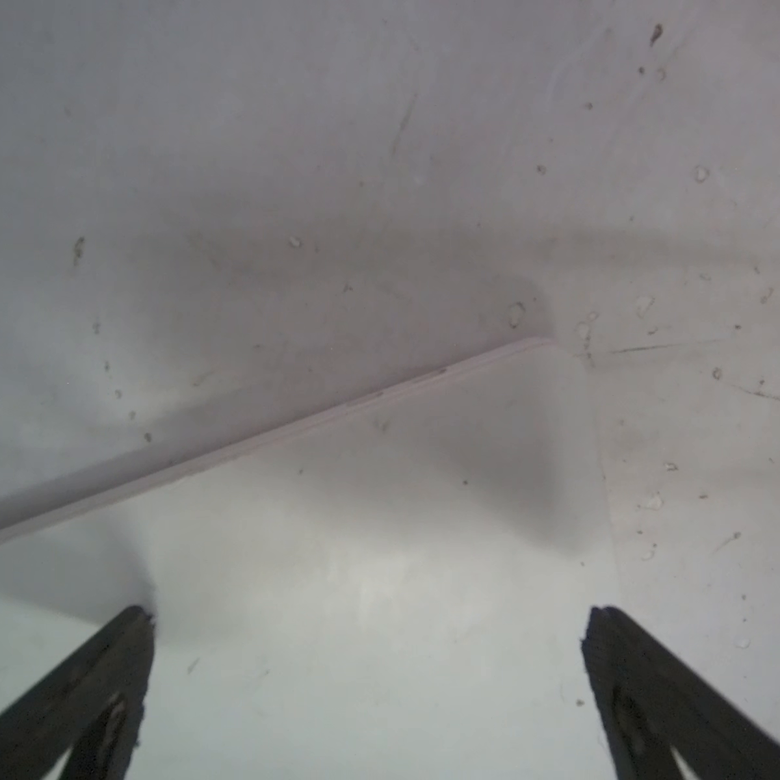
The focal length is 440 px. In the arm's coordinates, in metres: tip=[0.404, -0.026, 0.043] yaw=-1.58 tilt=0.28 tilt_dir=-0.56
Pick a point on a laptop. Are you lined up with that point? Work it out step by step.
Laptop: pixel (371, 574)
Going straight down, the gripper lands at: (366, 571)
Error right in the picture ≈ 0.002 m
Error up in the picture ≈ -0.001 m
Picture right, in the arm's axes = (cos(yaw), sin(yaw)) = (cos(-1.58), sin(-1.58)) = (-0.009, -1.000)
Picture up, in the arm's axes = (-sin(yaw), cos(yaw)) = (1.000, -0.009)
Move = error right × picture right + error up × picture up = 0.002 × (-0.009, -1.000) + (-0.001) × (1.000, -0.009) = (-0.001, -0.002) m
Target = tip + move = (0.404, -0.026) + (-0.001, -0.002) = (0.403, -0.028) m
Distance to move = √((-0.001)² + (-0.002)²) = 0.002 m
Lined up (within 0.02 m)? 0.002 < 0.02, so yes
